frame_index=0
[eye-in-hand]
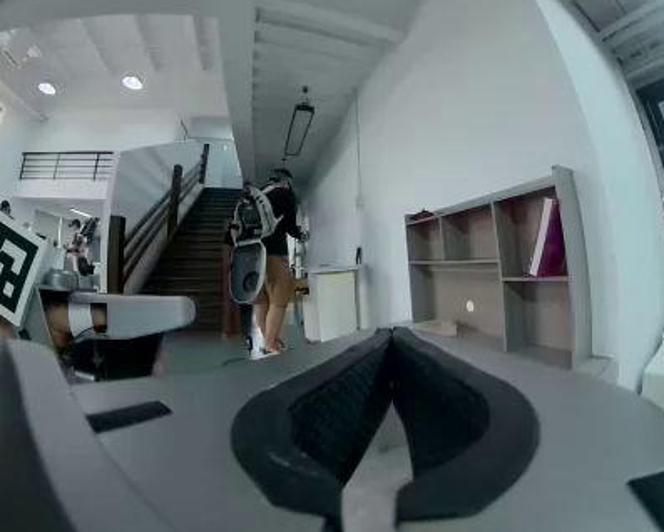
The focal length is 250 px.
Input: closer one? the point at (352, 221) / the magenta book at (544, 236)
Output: magenta book at (544, 236)
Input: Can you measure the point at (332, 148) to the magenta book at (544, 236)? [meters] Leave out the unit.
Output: 3.22
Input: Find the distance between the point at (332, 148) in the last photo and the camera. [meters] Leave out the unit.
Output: 3.29
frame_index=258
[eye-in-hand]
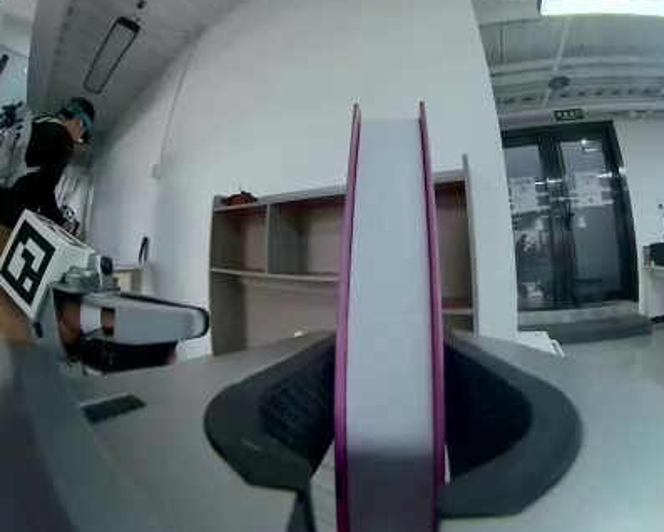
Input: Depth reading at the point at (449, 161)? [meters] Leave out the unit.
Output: 0.58
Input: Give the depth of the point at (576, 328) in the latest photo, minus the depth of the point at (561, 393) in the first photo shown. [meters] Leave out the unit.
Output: 1.74
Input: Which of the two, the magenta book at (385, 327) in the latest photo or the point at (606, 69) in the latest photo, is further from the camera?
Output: point at (606, 69) in the latest photo
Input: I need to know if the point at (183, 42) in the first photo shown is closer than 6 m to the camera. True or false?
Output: true
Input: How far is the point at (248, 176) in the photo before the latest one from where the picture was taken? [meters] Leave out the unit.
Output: 4.54
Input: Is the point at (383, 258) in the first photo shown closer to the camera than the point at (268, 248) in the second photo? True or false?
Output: false
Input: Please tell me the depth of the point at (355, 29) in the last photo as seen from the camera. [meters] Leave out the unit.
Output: 0.71
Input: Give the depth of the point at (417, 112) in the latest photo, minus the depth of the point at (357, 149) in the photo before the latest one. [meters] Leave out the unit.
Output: -1.75
